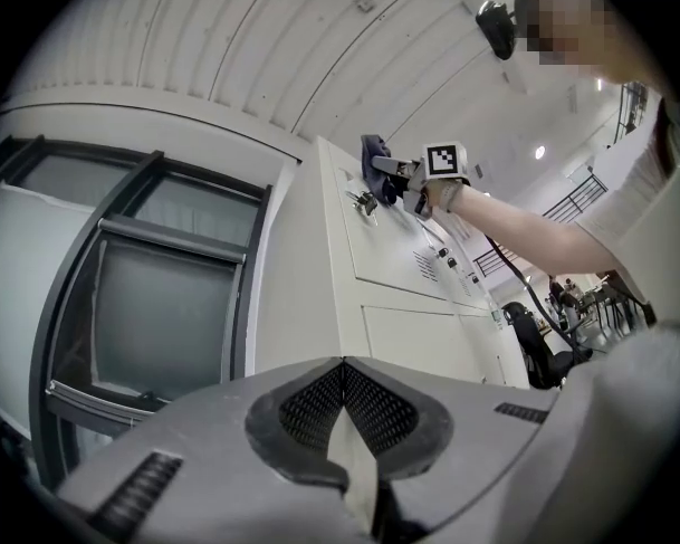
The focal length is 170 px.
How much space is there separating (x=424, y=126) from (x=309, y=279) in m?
1.813

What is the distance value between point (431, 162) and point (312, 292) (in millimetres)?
303

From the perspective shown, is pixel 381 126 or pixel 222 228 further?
pixel 381 126

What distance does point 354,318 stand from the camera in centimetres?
15.1

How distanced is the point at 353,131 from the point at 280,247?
1.427 metres

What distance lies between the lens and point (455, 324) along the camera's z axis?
288 millimetres

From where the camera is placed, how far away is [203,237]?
0.736m

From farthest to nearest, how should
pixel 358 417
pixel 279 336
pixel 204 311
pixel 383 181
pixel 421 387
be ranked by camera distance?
pixel 204 311, pixel 383 181, pixel 279 336, pixel 358 417, pixel 421 387

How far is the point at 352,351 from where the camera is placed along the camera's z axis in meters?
0.132

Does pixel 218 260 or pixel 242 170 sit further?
pixel 242 170

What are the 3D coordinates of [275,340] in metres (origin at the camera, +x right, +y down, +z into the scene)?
(-0.115, 0.121, 0.277)

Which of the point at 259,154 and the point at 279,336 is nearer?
the point at 279,336

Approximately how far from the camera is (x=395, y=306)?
19.8cm

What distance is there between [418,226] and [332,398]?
49.7 centimetres

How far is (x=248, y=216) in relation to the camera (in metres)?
1.173

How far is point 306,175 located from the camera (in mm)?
354

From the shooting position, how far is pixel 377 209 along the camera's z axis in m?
0.331

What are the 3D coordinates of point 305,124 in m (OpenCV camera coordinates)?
(-0.287, -1.207, 1.105)

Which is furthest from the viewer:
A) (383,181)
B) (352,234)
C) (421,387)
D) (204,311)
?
(204,311)

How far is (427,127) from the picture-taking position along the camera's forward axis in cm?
115.1

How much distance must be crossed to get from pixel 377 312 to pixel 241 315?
2.364ft

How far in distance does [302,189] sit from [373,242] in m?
0.228

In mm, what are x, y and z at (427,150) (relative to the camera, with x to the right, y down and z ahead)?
(157, -221, 246)
